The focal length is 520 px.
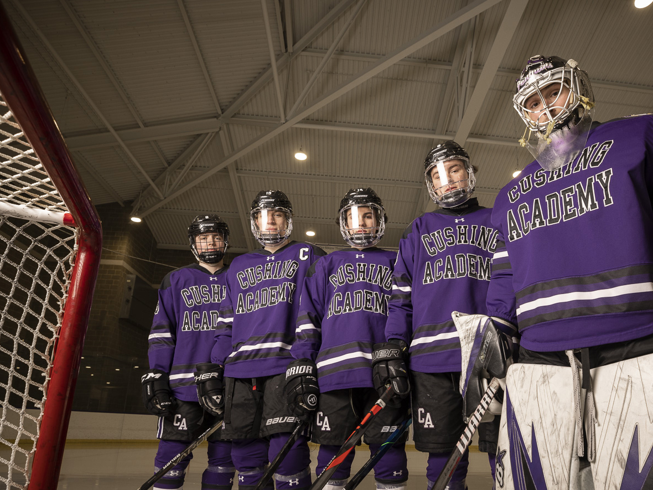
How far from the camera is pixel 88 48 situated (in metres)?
6.64

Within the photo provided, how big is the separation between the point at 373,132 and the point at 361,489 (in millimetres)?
5436

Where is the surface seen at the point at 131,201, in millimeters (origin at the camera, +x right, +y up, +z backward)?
(-3782, 860, -10762)

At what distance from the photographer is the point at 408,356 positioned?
7.36 ft

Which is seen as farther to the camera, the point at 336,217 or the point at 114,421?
the point at 336,217

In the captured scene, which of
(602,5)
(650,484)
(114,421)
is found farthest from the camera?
(114,421)

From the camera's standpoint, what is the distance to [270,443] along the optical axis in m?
2.66

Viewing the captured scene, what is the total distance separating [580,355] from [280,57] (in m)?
6.74

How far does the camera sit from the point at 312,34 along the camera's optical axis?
6.82 metres

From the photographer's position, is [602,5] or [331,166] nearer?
[602,5]

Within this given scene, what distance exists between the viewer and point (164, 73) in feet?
23.6

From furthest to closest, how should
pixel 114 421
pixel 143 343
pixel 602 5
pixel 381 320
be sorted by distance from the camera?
pixel 143 343 > pixel 114 421 > pixel 602 5 > pixel 381 320

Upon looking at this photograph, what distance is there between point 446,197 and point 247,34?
5272 mm

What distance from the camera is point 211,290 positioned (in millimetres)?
3415

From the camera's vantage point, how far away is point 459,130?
7.28 m

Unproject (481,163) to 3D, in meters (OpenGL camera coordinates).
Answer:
(2.71, 1.42, -8.77)

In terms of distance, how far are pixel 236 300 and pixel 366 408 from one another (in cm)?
105

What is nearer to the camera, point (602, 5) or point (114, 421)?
point (602, 5)

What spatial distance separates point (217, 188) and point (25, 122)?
918cm

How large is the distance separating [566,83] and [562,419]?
3.04 ft

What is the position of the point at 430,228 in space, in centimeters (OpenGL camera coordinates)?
(48, 7, -234)

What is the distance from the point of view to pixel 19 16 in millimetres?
6107

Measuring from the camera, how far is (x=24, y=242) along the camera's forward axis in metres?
7.07
